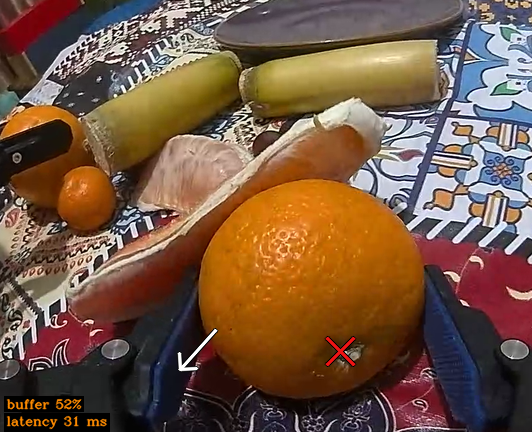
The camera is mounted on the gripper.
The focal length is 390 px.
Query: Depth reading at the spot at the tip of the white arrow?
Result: Looks like 3.4 inches.
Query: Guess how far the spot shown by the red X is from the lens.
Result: I'd estimate 3.5 inches.
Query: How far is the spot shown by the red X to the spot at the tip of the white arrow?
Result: About 1.5 inches, straight-line.
